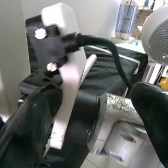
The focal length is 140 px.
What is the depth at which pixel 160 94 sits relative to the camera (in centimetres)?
7.4

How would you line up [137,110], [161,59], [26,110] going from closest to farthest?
[26,110] → [137,110] → [161,59]

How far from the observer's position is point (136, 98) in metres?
0.094

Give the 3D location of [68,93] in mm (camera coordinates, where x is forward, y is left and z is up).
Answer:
(102, 11, -7)

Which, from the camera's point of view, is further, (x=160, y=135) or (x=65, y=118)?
(x=65, y=118)

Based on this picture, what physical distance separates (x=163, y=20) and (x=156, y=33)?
0.048m

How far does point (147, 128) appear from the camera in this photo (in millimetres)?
83

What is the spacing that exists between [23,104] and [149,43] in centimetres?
59.0

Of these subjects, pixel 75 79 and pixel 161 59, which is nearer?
pixel 75 79

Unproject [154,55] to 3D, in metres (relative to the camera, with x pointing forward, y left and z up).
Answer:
(0.591, -0.291, 0.117)

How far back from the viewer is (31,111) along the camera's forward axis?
2.55 inches

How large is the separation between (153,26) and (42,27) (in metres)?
0.552

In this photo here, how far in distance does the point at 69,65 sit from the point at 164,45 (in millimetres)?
578

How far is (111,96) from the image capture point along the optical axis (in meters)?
0.131

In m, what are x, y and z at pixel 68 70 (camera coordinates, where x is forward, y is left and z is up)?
(0.095, 0.010, 0.009)

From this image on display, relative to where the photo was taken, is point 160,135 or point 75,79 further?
point 75,79

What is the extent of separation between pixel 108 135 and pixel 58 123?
44 mm

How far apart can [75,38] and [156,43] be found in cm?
57.0

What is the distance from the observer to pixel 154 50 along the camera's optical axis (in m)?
0.573

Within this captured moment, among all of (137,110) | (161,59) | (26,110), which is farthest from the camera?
(161,59)

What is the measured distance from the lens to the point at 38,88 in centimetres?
8.4

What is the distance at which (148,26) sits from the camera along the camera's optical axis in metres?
0.544

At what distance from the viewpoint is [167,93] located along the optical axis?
0.245 ft
